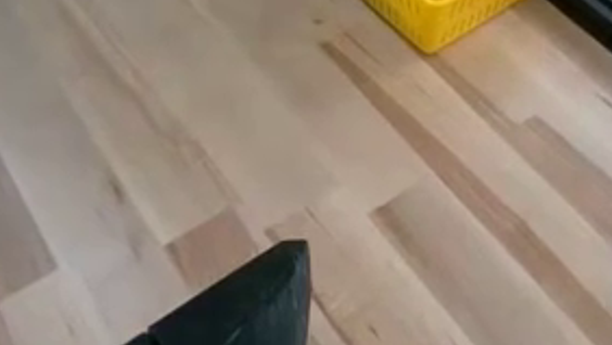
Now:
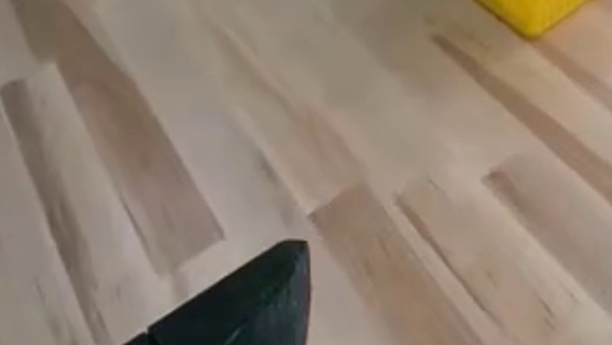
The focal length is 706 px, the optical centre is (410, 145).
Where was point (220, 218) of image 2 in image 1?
[52, 244]
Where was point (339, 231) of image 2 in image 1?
[200, 267]
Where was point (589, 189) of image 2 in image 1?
[485, 232]
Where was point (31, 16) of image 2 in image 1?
out of view
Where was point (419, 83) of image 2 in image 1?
[302, 95]
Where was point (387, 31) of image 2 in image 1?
[267, 30]
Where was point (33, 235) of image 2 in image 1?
out of view
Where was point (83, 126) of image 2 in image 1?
out of view
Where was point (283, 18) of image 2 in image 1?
[144, 2]
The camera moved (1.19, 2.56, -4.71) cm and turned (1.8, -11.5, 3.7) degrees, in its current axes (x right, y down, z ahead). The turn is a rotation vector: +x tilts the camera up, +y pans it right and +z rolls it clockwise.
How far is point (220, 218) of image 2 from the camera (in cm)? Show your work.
Same point in image 1: (52, 244)
Lens distortion: small
Without the rotation = (52, 244) rotated by (-1.8, 11.5, -3.7) degrees = (221, 276)
Shift in y = 276 − 218 = 58 px
Pixels from centre = 276 − 145 = 131 px
Depth = (focal length × move down − pixels from centre × move ahead) / shift = (706 × 2.56 − 131 × (-4.71)) / 58 = (1807.36 − (-617.01)) / 58 = 2424.37 / 58 = 41.8 cm
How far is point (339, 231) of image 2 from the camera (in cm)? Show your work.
Same point in image 1: (200, 267)
Lens distortion: small
Without the rotation = (200, 267) rotated by (-1.8, 11.5, -3.7) degrees = (355, 294)
Shift in y = 294 − 231 = 63 px
Pixels from centre = 294 − 145 = 149 px
Depth = (focal length × move down − pixels from centre × move ahead) / shift = (706 × 2.56 − 149 × (-4.71)) / 63 = (1807.36 − (-701.79)) / 63 = 2509.15 / 63 = 39.8 cm
